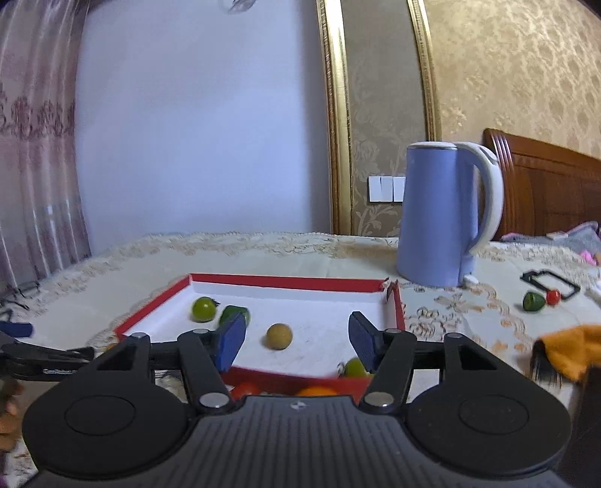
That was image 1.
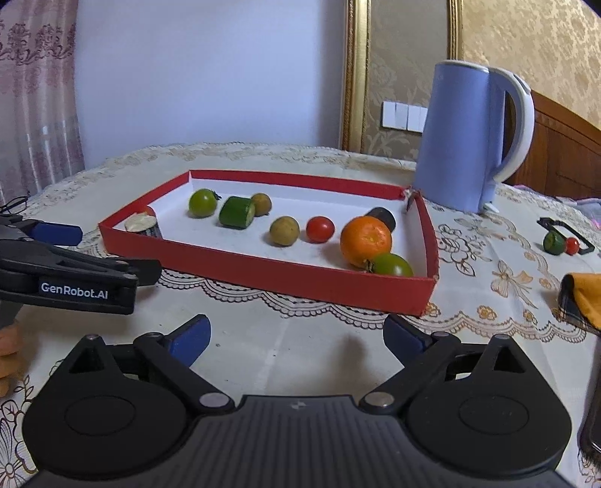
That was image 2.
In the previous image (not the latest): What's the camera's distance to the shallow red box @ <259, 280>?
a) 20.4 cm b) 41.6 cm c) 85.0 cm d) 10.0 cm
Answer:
b) 41.6 cm
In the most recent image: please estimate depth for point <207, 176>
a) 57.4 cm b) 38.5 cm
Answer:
b) 38.5 cm
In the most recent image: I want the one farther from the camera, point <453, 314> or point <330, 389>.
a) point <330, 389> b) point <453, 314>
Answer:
b) point <453, 314>
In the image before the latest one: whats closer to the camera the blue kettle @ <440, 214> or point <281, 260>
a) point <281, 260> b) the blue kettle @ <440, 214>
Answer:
b) the blue kettle @ <440, 214>
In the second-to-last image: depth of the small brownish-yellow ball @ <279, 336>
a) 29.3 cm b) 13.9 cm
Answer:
a) 29.3 cm
